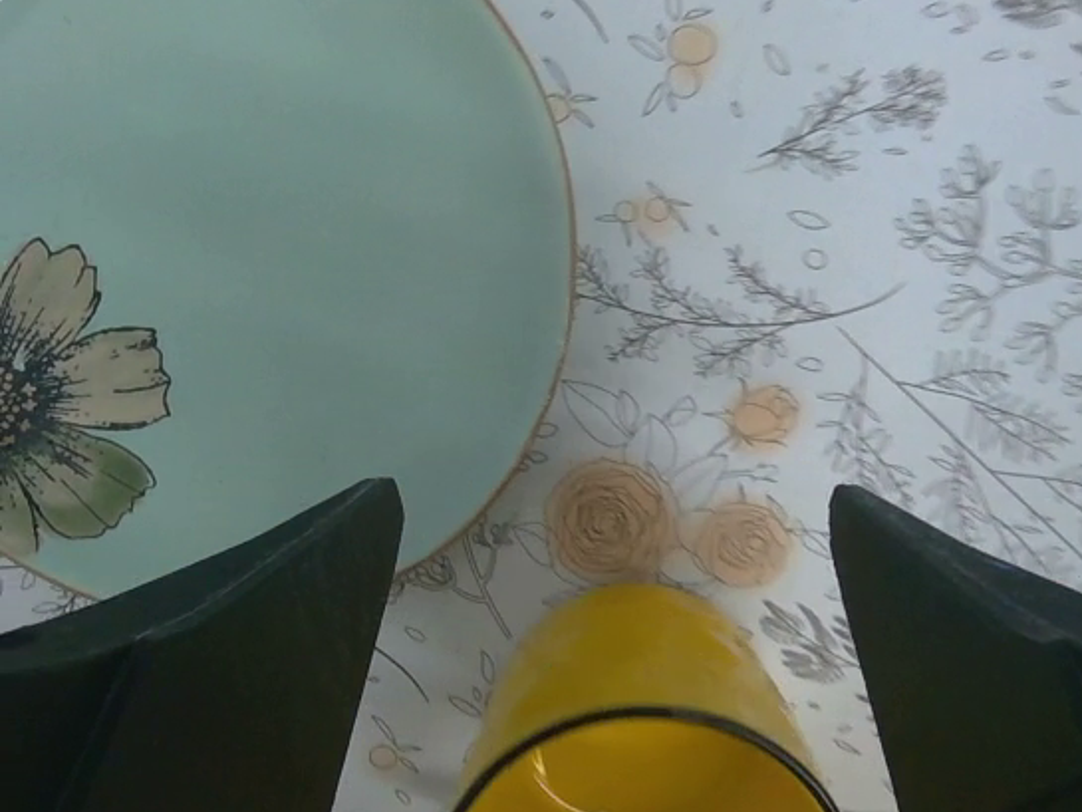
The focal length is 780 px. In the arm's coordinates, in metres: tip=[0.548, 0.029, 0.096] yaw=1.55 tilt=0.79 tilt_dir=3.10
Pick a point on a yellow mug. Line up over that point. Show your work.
Yellow mug: pixel (642, 749)
Where the gripper would land: (610, 445)
Offset right in the image ~ 0.009 m
Offset up in the image ~ -0.092 m
Image right, in the arm's axes = (cos(yaw), sin(yaw)) = (cos(1.55), sin(1.55)) = (0.021, 1.000)
Image up, in the arm's axes = (-sin(yaw), cos(yaw)) = (-1.000, 0.021)
Move = offset right * image right + offset up * image up = 0.009 * (0.021, 1.000) + (-0.092) * (-1.000, 0.021) = (0.092, 0.007) m
New position = tip + move = (0.548, 0.029) + (0.092, 0.007) = (0.640, 0.036) m
Distance to move = sqrt(0.092**2 + 0.007**2) = 0.092 m
Lined up already (within 0.02 m)? 0.092 >= 0.02, so no
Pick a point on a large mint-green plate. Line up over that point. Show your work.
Large mint-green plate: pixel (288, 221)
Where the gripper would land: (610, 445)
Offset right in the image ~ -0.092 m
Offset up in the image ~ 0.065 m
Image right, in the arm's axes = (cos(yaw), sin(yaw)) = (cos(1.55), sin(1.55)) = (0.021, 1.000)
Image up, in the arm's axes = (-sin(yaw), cos(yaw)) = (-1.000, 0.021)
Move = offset right * image right + offset up * image up = -0.092 * (0.021, 1.000) + 0.065 * (-1.000, 0.021) = (-0.067, -0.091) m
New position = tip + move = (0.548, 0.029) + (-0.067, -0.091) = (0.481, -0.062) m
Distance to move = sqrt((-0.067)**2 + (-0.091)**2) = 0.113 m
Lined up already (within 0.02 m)? 0.113 >= 0.02, so no
